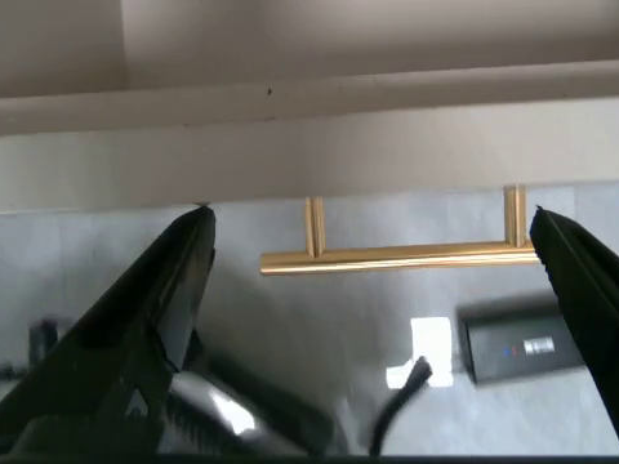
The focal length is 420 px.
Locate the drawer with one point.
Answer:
(347,110)

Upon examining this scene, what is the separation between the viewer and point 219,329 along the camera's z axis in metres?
0.670

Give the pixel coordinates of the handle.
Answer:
(400,258)

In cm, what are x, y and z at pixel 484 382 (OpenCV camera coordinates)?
(26.7, 23.1, 61.9)

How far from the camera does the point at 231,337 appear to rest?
0.669 meters

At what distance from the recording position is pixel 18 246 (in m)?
0.716

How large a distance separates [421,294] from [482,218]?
0.149m

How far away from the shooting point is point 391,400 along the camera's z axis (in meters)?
0.656

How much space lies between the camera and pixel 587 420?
2.049ft

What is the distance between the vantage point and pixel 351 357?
2.142 ft

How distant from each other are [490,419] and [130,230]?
65.0cm

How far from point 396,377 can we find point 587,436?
0.321 metres

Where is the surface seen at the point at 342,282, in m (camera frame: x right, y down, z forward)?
(0.051, 0.079, 0.645)

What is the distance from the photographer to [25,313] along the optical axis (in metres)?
0.705

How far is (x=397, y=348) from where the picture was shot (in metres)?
0.644

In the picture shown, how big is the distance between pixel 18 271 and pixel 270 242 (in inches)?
16.23
